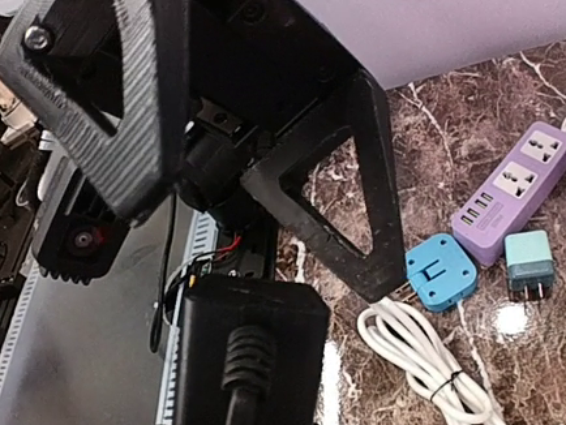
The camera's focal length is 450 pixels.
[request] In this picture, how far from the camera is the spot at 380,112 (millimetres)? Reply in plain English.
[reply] The depth of the spot at 380,112 is 154 mm.
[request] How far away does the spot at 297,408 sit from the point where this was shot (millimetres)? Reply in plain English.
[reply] The spot at 297,408 appears at a camera distance of 74 mm.
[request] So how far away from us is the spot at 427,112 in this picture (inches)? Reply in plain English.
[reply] The spot at 427,112 lies at roughly 20.9 in from the camera.
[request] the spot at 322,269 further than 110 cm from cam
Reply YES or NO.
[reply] NO
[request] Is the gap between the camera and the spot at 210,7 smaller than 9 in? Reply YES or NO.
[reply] YES
